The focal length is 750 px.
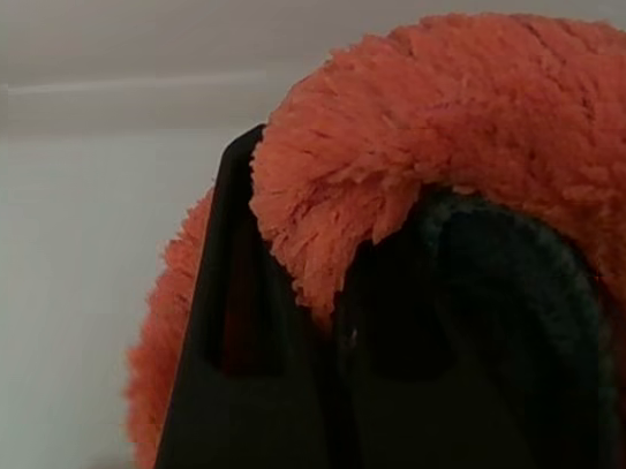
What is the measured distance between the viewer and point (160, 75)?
0.173 m

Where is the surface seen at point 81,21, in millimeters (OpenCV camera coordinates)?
(-53, -48, 161)

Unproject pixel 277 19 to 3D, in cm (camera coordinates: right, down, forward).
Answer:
(-0.8, -4.8, 16.3)

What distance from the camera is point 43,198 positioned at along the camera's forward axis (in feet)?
0.528

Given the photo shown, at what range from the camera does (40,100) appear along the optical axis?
0.573ft

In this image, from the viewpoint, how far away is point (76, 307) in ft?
0.480

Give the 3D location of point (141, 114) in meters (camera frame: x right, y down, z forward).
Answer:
(-0.041, -0.028, 0.171)

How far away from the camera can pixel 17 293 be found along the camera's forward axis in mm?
149

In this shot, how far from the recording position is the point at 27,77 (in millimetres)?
173

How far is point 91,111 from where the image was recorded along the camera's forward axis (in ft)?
0.566

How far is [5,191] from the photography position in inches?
6.41

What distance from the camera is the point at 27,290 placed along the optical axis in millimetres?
149
